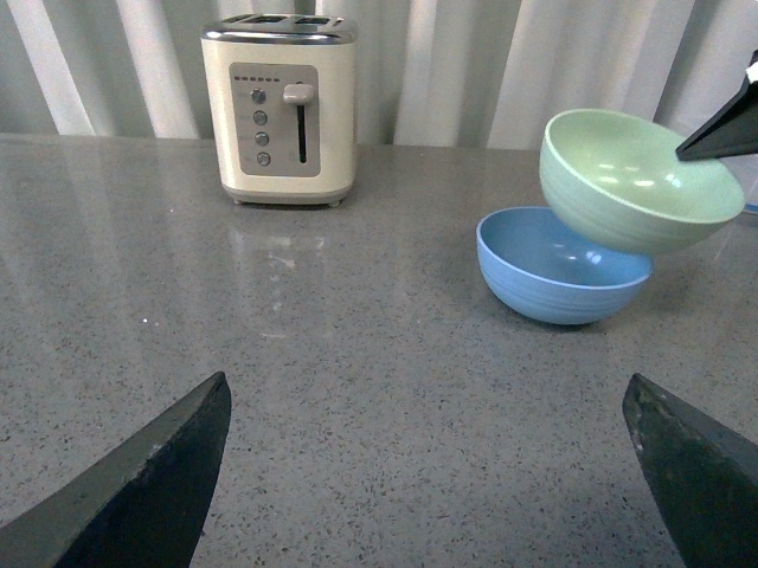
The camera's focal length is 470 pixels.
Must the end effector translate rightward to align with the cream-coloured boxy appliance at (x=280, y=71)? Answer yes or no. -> No.
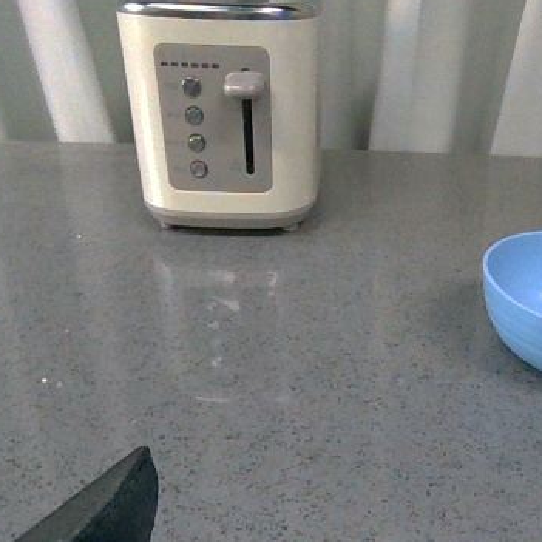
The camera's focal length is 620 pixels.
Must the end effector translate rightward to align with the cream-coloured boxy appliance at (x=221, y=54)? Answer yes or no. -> No.
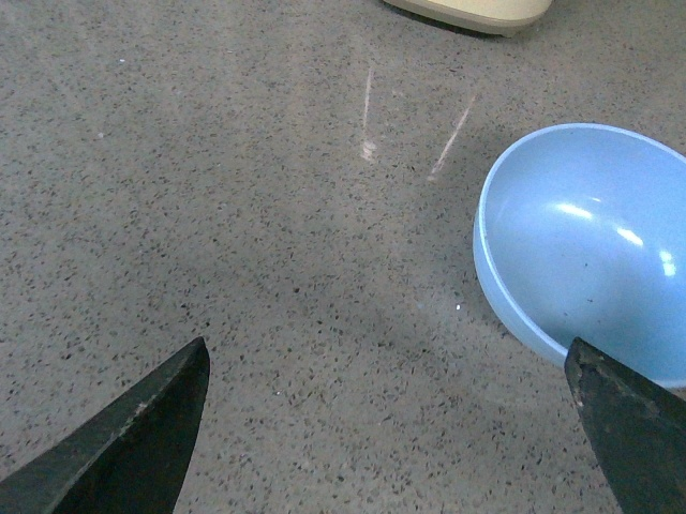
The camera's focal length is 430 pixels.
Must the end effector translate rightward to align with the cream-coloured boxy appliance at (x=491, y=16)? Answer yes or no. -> Yes.
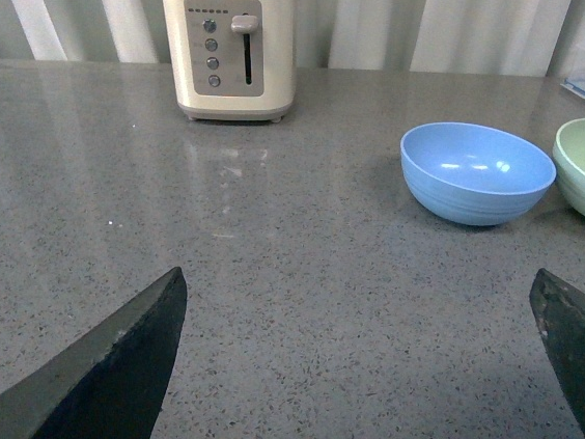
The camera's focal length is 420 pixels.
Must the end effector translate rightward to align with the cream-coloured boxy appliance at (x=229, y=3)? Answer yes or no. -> No.
